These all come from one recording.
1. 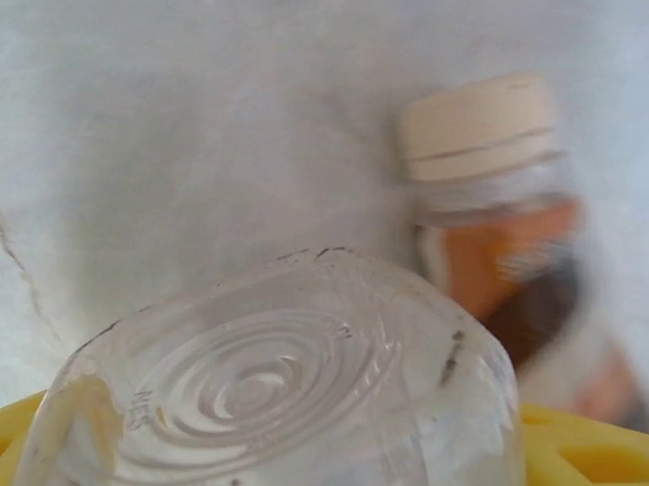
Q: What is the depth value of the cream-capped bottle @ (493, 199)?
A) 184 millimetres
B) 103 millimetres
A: B
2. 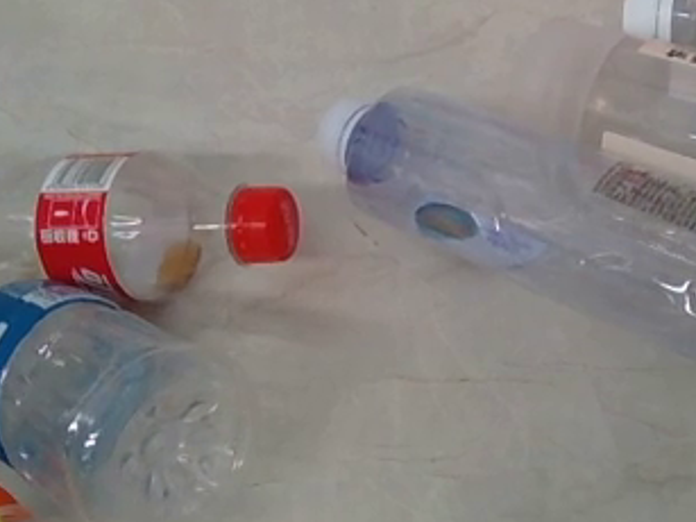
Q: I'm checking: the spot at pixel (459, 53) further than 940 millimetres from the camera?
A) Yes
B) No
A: B
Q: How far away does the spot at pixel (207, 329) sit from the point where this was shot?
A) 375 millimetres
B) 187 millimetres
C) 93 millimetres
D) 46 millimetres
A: A
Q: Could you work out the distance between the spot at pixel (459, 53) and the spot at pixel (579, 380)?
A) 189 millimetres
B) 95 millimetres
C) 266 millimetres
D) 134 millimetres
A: A
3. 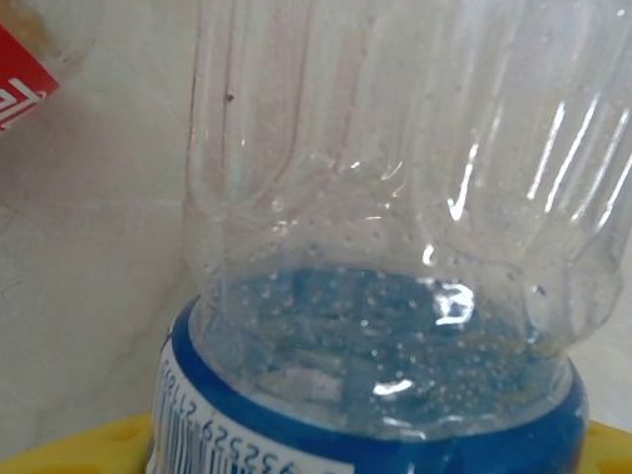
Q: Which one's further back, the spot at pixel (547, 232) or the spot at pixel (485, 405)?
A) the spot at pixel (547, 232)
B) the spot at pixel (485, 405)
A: A
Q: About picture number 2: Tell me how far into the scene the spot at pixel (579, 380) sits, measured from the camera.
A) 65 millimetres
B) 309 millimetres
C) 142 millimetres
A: B
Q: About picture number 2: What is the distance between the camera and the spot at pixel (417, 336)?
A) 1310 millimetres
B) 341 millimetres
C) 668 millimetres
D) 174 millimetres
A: B
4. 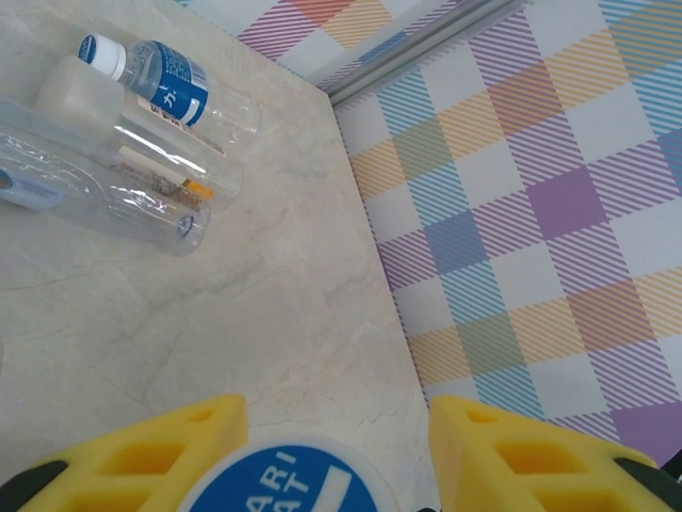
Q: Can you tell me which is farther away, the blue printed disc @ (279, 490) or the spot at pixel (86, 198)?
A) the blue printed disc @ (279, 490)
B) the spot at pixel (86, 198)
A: B
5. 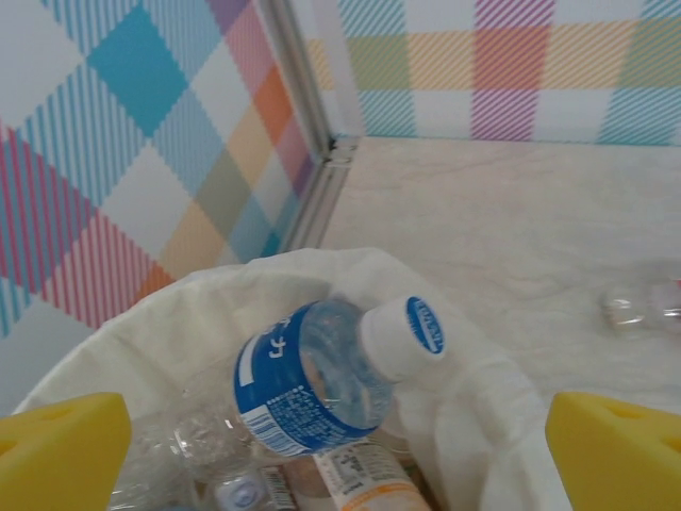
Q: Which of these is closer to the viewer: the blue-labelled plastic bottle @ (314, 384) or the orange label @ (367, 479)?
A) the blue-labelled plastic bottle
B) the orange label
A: A
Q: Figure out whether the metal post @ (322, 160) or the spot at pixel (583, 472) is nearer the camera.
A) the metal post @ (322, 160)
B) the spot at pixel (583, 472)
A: B
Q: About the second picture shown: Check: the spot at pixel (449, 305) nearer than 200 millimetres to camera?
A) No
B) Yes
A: A
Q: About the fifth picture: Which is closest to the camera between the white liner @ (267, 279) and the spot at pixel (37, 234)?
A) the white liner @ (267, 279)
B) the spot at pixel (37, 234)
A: A
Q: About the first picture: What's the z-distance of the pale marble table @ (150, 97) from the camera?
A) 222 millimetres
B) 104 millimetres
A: B
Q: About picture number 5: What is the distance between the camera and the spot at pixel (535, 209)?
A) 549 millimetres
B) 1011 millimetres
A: A
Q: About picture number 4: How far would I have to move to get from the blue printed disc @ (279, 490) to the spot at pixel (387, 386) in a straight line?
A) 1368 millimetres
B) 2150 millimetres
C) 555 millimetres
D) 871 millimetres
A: C
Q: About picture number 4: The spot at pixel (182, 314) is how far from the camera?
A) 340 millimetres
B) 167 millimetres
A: A
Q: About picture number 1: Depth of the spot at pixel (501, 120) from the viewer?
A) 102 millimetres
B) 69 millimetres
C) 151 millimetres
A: A
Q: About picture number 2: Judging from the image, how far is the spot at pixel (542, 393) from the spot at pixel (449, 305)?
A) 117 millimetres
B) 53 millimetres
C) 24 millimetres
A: B
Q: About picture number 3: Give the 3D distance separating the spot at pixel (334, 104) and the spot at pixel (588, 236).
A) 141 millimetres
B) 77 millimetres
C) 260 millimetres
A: B
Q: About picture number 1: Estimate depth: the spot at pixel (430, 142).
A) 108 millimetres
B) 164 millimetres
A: A
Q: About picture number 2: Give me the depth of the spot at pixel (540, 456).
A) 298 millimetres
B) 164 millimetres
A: A
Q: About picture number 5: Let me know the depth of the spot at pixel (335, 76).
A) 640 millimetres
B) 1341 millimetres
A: A
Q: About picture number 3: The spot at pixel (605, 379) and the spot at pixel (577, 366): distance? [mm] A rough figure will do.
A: 9 millimetres
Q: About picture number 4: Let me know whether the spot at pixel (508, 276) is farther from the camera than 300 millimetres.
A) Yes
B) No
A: A
